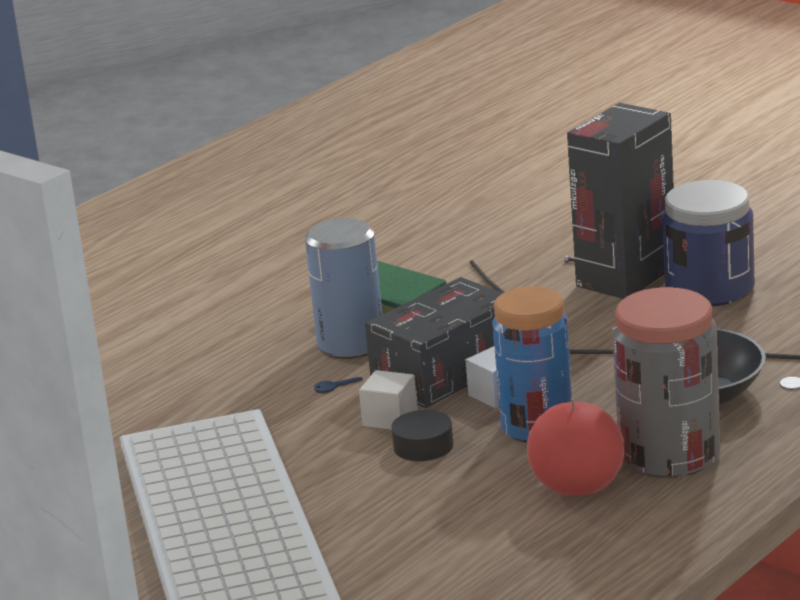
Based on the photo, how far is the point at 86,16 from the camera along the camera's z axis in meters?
5.563

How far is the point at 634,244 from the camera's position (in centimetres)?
228.2

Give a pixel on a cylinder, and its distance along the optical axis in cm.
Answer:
(422, 435), 204.0 cm

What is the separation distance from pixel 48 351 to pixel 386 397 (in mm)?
854

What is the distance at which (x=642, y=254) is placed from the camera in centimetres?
229.7

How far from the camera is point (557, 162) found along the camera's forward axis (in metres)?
2.623

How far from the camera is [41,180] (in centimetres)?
120.1

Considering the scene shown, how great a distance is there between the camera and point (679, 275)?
2260 millimetres

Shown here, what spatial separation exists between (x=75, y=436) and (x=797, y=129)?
154.2 cm

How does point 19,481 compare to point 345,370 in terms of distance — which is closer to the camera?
point 19,481

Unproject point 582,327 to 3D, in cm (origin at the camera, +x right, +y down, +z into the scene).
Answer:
(17.6, 2.7, 224.9)

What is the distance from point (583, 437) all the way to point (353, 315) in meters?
0.357

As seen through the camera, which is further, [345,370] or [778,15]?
[778,15]

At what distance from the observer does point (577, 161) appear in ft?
7.428

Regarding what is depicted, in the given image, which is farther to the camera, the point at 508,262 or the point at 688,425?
the point at 508,262

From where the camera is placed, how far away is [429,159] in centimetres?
266.3

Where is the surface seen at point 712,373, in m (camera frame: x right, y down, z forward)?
(0.262, 0.062, 1.953)

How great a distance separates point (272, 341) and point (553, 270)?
30.3 cm

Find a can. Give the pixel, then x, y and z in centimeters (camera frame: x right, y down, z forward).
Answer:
(343, 285), at (-5.3, -1.4, 219.4)
